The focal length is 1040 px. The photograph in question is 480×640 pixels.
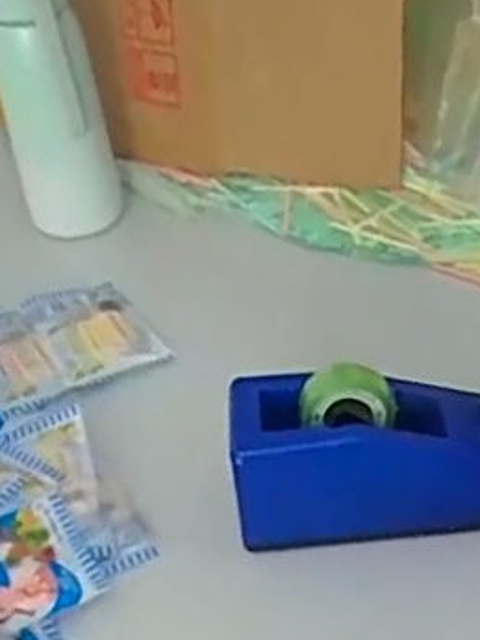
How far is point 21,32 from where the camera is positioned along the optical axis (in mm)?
680

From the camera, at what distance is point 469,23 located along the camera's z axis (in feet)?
2.246

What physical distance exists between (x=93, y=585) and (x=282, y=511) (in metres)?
0.095

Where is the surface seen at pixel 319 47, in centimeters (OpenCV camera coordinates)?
(5.4, -17.9, 71.5)

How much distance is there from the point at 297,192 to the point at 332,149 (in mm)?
47

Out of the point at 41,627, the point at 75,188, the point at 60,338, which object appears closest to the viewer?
the point at 41,627

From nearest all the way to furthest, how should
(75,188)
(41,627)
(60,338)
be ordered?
(41,627) < (60,338) < (75,188)

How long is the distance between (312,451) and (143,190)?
38.1 cm

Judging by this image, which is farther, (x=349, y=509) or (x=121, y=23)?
(x=121, y=23)

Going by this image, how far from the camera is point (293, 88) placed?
73.7 cm

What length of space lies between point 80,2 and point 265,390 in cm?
38.5

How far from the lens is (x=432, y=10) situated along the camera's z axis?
69.4cm

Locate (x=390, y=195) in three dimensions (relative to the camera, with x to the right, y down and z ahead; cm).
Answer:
(10.1, -8.3, 70.7)

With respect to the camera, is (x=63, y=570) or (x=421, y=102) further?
(x=421, y=102)

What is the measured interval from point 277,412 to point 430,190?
10.82 inches

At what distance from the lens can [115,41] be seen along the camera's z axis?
2.489ft

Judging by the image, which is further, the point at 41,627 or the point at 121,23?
the point at 121,23

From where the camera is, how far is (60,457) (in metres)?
0.548

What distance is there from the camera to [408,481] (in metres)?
0.479

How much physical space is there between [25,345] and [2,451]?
4.35 inches

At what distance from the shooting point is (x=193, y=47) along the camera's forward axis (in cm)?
73.9

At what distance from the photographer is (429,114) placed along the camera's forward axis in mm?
752

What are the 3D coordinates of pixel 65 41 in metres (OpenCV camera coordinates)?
(-0.107, -0.171, 0.687)
